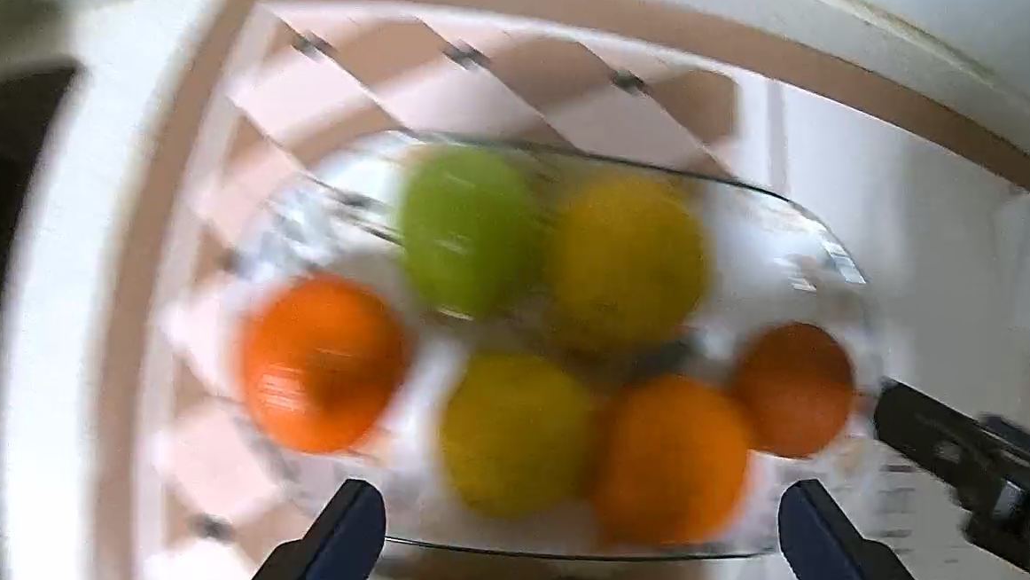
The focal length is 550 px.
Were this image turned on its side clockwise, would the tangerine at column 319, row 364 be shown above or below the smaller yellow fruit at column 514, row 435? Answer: above
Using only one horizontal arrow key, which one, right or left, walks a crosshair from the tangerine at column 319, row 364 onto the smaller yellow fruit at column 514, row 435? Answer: right
